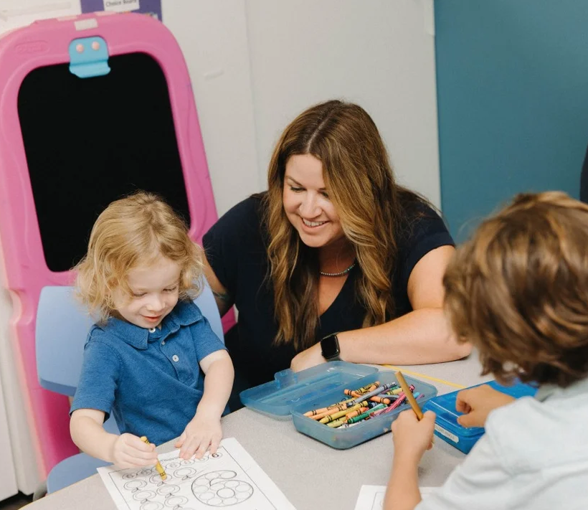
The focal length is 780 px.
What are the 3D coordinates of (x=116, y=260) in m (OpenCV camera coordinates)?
(-0.32, 0.01, 1.41)

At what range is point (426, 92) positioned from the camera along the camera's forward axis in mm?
3153

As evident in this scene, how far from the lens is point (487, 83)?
2.99 meters

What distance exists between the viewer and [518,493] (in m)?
0.85

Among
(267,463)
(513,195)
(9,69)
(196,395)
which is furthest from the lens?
(9,69)

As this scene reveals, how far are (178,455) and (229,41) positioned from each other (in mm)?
1511

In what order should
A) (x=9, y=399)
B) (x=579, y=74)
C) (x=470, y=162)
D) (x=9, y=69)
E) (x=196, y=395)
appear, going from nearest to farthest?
1. (x=196, y=395)
2. (x=9, y=69)
3. (x=9, y=399)
4. (x=579, y=74)
5. (x=470, y=162)

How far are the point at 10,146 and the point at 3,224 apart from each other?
0.64 feet

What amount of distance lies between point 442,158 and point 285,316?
1.68 metres

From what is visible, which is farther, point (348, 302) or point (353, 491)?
point (348, 302)

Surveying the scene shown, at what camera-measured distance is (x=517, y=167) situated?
2.98 meters

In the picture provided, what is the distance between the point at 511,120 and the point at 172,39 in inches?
55.9

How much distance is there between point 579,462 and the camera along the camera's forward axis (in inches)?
32.7

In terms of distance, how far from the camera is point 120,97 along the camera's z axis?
6.79 feet

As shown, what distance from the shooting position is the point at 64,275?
1967mm

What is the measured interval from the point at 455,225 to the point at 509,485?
2450 millimetres

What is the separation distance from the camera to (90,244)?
1490mm

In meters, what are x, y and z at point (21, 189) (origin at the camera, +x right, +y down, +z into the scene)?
(-0.66, -0.16, 1.90)

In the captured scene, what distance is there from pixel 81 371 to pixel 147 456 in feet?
0.99

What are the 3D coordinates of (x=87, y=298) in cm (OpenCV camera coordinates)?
(-39, 8, 147)

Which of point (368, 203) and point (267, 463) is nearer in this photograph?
point (267, 463)

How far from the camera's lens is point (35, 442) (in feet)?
6.82

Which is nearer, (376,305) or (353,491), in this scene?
(353,491)
